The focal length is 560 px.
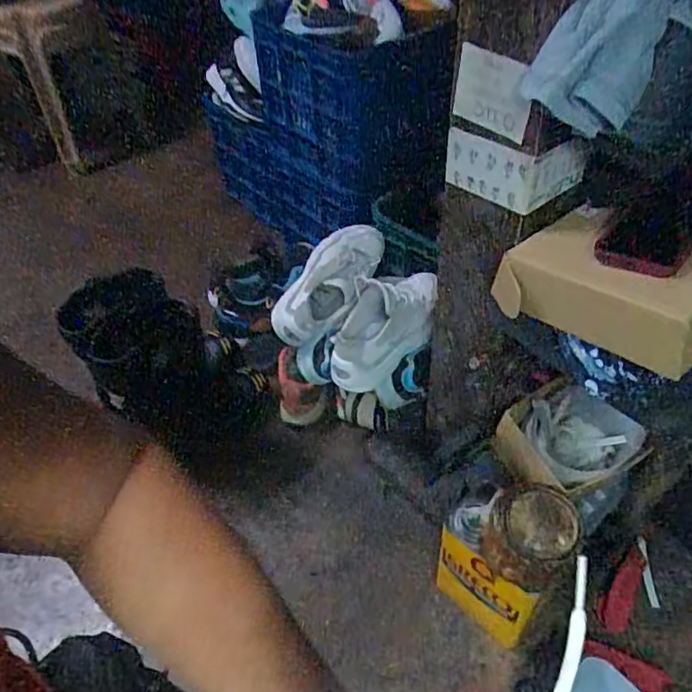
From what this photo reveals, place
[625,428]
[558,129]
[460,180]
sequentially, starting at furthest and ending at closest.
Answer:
[625,428] → [460,180] → [558,129]

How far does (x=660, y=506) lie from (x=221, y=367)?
0.878m

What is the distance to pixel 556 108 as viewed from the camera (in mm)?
523

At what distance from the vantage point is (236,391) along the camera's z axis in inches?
48.54

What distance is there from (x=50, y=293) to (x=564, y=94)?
877 millimetres

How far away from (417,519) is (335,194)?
65.1 cm

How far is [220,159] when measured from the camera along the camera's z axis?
154.7 centimetres

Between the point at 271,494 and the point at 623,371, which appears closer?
the point at 623,371

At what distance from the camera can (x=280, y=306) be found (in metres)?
1.015

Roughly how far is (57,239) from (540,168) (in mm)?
748

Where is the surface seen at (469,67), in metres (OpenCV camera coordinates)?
(0.123, -0.278, 0.563)

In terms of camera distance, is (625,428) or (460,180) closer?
(460,180)

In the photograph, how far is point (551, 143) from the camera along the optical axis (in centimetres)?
56.9

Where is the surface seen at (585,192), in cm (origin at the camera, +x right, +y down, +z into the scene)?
(26.9, -17.2, 63.4)

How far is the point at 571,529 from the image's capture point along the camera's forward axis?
2.208 ft

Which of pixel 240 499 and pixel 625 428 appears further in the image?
pixel 240 499

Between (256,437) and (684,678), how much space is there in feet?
2.798

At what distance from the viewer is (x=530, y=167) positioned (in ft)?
1.975

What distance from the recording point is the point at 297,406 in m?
1.175

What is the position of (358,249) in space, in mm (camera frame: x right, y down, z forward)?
(24, -189, 1102)

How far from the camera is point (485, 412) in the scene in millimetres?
934

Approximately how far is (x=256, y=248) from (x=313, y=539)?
28.64 inches

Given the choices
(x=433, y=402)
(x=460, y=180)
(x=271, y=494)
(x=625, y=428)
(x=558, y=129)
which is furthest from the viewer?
(x=271, y=494)
